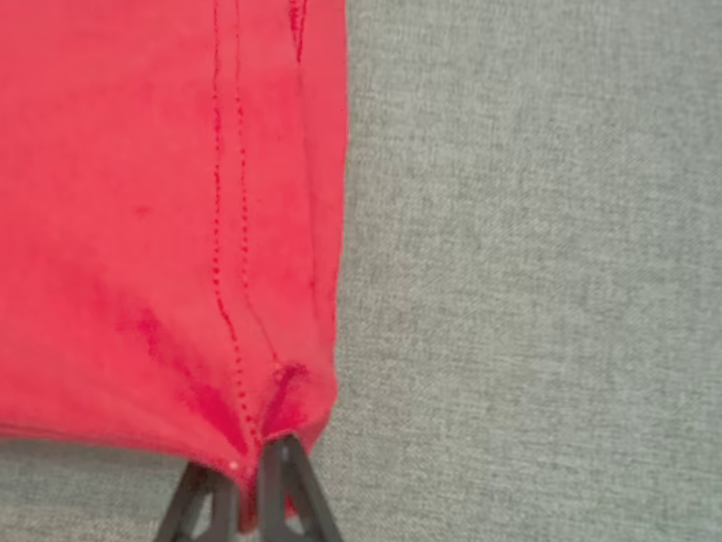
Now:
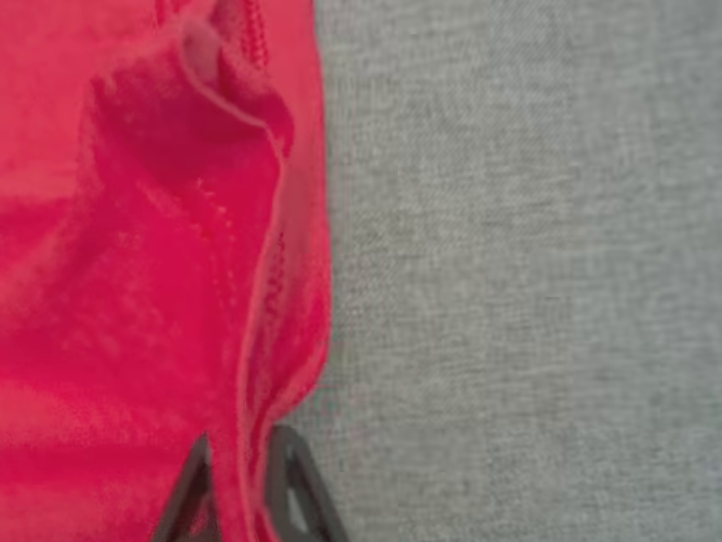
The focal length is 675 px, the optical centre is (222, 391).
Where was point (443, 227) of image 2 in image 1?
out of view
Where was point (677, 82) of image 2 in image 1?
out of view
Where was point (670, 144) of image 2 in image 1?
out of view
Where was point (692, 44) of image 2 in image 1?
out of view
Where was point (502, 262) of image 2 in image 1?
out of view
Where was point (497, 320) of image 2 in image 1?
out of view
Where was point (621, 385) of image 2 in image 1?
out of view
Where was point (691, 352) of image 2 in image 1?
out of view
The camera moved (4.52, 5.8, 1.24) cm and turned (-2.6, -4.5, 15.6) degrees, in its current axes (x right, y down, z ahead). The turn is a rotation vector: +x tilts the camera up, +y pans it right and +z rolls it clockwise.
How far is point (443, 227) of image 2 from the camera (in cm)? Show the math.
Same point in image 1: out of view, so can't triangulate
Depth ~ 12.7 cm
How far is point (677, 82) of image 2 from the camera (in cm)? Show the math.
Same point in image 1: out of view, so can't triangulate
Depth ~ 12.4 cm
